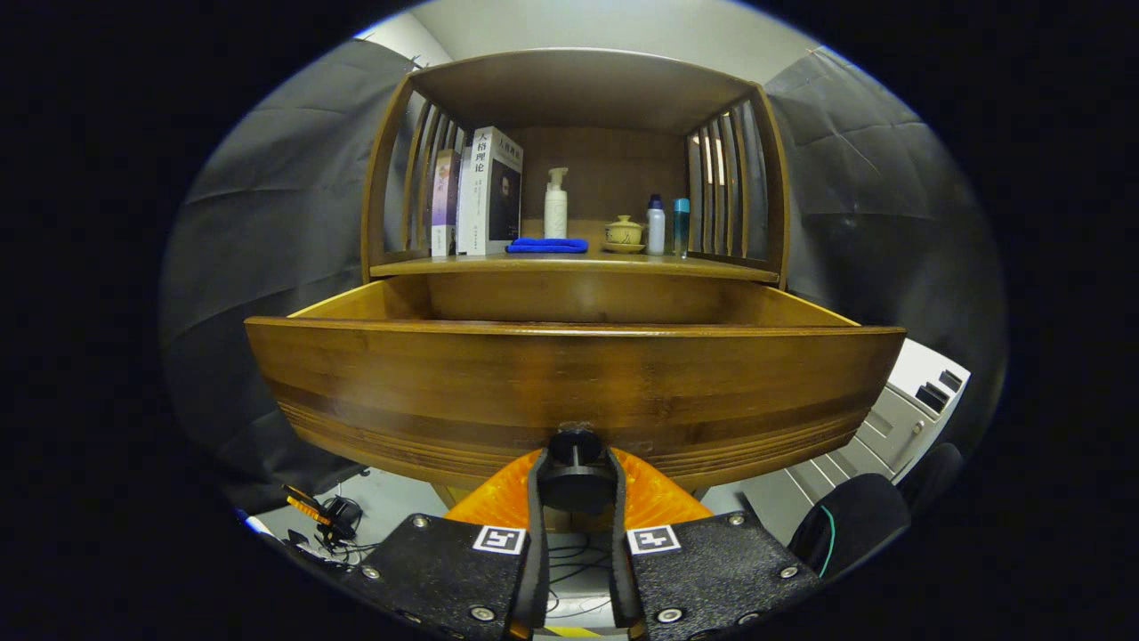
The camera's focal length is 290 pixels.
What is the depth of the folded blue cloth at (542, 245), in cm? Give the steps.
Physical size ≈ 13.9 cm
Edges: (509, 245), (588, 245)
Size in the image = 588 - 509 = 79 px
Distance from the camera = focal length * physical size / size in the image = 290 * 13.9 / 79 = 51.0 cm
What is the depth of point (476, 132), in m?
0.35
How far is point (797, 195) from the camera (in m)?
0.78
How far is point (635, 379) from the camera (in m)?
0.14
